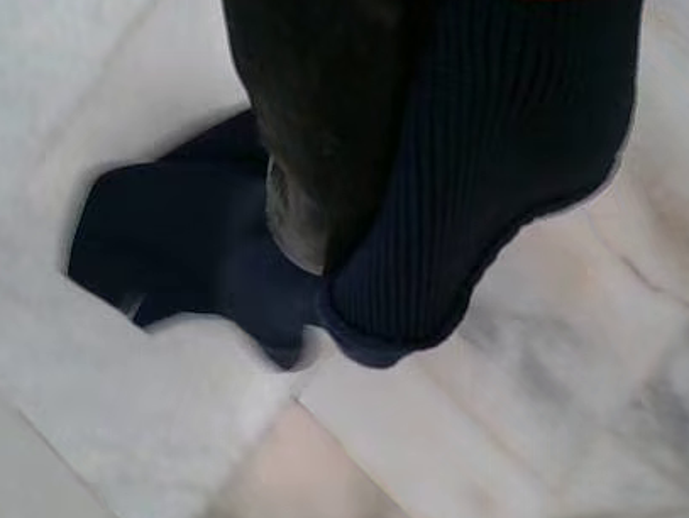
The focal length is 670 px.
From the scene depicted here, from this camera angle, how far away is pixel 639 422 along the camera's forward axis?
0.651 m

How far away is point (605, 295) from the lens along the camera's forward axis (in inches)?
24.91

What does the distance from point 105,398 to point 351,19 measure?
63.5cm

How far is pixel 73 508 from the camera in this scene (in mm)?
658

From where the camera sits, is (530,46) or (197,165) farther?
(197,165)

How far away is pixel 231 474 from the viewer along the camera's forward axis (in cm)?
65.5

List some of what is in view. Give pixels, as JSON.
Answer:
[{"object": "dark-and-orange knit cloth", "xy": [508, 109]}]

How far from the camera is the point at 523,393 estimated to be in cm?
64.5

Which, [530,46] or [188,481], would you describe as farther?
[188,481]

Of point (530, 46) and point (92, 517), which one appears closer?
point (530, 46)

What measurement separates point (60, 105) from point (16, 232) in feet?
0.393

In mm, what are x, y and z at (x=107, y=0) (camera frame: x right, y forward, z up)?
(-200, 595, 218)

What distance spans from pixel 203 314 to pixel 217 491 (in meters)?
0.180

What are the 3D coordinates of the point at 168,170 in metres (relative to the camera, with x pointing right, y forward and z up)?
(-0.152, 0.602, 0.077)

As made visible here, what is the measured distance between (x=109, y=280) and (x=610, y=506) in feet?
1.762

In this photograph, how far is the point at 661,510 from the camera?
0.665m

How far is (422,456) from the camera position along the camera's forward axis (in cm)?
65.4

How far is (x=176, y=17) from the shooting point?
59.6cm
